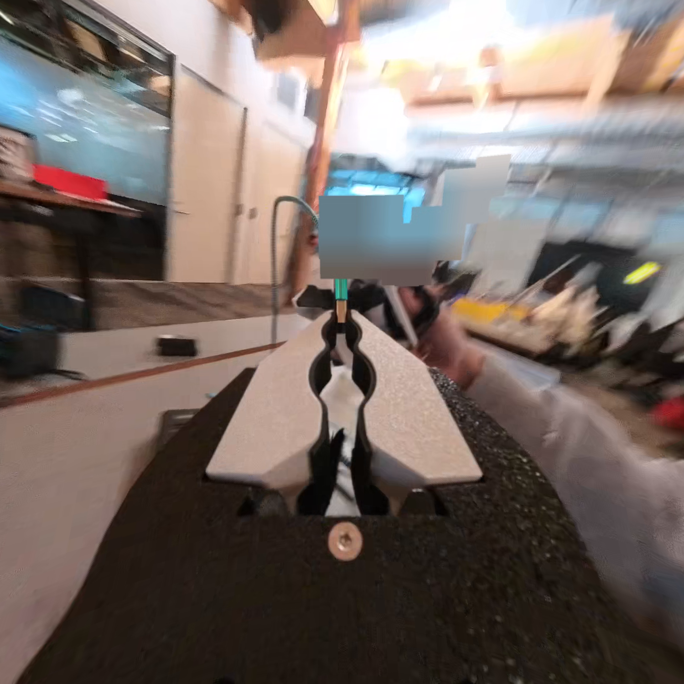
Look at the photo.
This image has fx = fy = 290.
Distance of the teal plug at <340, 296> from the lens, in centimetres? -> 13.2 centimetres or so.
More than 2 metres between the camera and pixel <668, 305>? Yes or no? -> yes
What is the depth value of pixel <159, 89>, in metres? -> 3.066 metres, roughly.
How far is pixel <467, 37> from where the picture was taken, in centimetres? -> Its depth is about 216.5 centimetres.
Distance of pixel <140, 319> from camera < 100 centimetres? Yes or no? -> no
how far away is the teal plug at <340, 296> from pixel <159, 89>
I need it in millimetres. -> Close to 4426 millimetres.
